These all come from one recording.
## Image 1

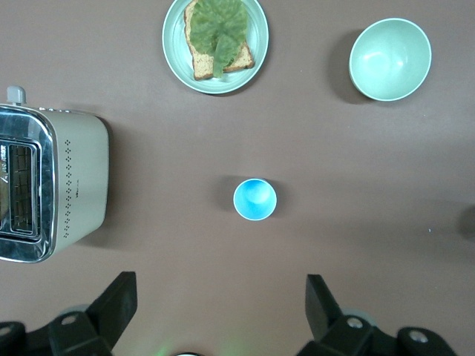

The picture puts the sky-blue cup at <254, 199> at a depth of sixty centimetres.
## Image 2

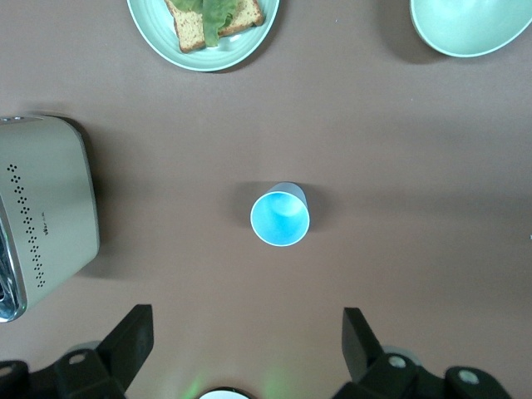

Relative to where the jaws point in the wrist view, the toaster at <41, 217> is two centimetres up.
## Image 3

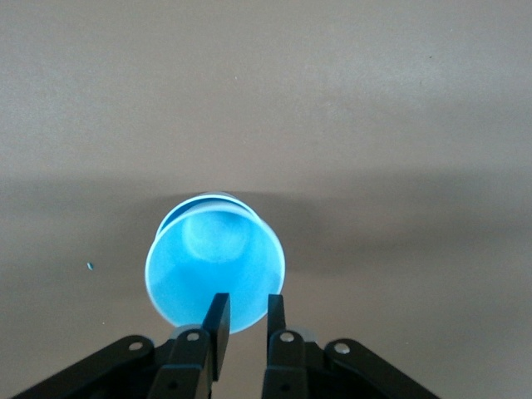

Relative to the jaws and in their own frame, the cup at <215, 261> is three centimetres to the left, zero centimetres up and eleven centimetres forward.
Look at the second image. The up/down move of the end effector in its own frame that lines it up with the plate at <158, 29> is twenty-seven centimetres up.
